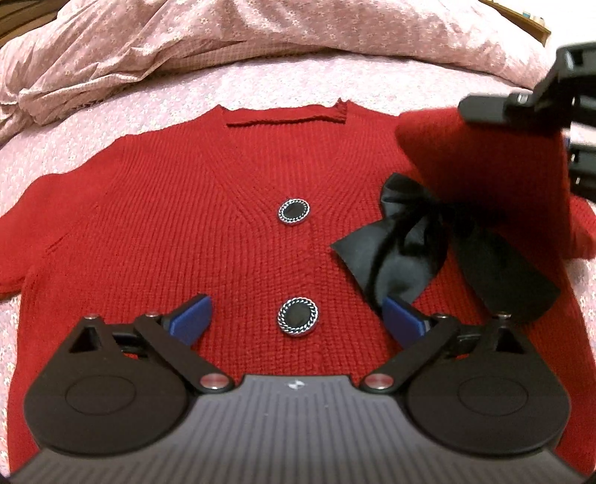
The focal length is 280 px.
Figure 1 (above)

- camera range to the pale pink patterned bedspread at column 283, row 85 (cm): 35.0
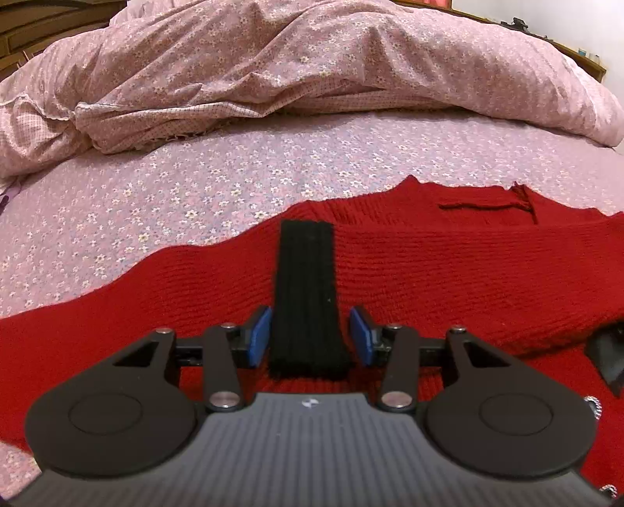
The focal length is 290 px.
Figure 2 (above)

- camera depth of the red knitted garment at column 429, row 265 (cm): 18.6
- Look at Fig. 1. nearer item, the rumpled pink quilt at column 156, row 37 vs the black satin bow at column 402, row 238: black satin bow
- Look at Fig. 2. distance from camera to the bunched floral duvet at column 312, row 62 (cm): 33.7
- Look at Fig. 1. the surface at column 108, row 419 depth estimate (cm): 3.9
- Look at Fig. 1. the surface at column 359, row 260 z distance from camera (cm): 16.2
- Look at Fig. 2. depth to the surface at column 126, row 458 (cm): 3.6
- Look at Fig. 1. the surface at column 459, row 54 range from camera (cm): 43.1
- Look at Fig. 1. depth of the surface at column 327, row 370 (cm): 12.2
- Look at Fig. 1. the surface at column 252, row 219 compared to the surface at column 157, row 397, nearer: surface at column 157, row 397
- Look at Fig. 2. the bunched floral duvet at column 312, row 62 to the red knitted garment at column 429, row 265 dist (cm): 30.9
